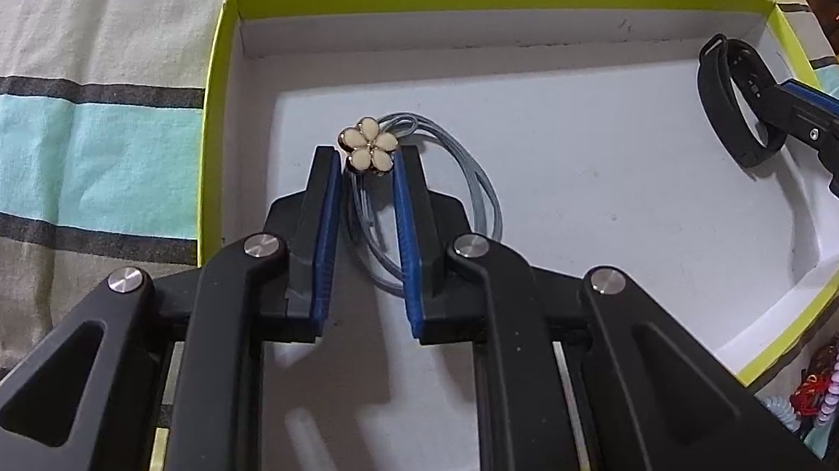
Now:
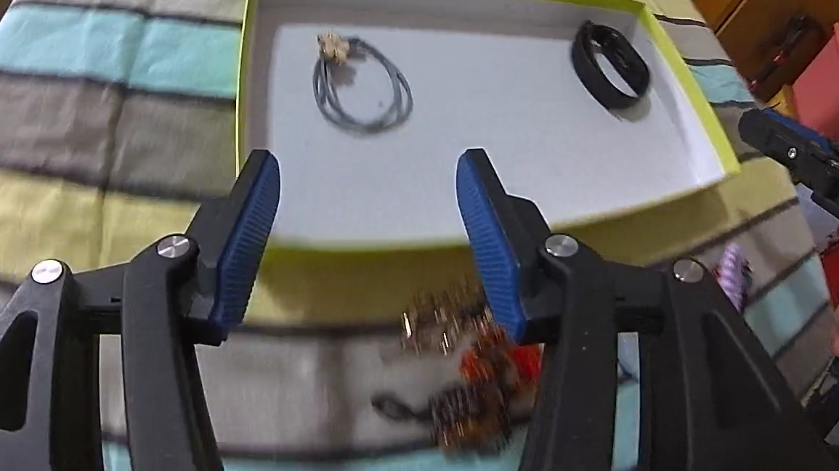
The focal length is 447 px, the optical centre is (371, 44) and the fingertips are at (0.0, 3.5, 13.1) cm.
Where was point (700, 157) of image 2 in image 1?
[826, 217]
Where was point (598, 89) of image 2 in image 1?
[734, 139]
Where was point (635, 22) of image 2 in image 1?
[763, 26]
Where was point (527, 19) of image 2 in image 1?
[643, 37]
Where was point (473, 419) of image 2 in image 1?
out of view
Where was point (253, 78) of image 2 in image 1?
[238, 200]
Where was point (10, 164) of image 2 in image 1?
out of view
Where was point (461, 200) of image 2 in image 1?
out of view
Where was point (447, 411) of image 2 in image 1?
out of view
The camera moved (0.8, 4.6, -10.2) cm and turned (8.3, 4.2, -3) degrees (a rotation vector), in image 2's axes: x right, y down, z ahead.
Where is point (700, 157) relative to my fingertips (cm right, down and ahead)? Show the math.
Match in image 1: (826, 217)
Lens distortion: too large to triangulate
Depth ≈ 22.9 cm
Right of the camera ≈ 21.7 cm
Down from the camera ≈ 7.5 cm
Offset = (right, down, depth) - fingertips = (21.7, 7.5, 22.9) - (0.0, 3.5, 13.1) = (21.7, 4.0, 9.8) cm
Is that point where the fingertips would close? no
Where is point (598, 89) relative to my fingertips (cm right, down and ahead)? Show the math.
Match in image 1: (734, 139)
Lens distortion: too large to triangulate
Depth ≈ 25.3 cm
Right of the camera ≈ 14.2 cm
Down from the camera ≈ 2.8 cm
Offset = (right, down, depth) - fingertips = (14.2, 2.8, 25.3) - (0.0, 3.5, 13.1) = (14.2, -0.7, 12.2) cm
Is that point where the fingertips would close? no
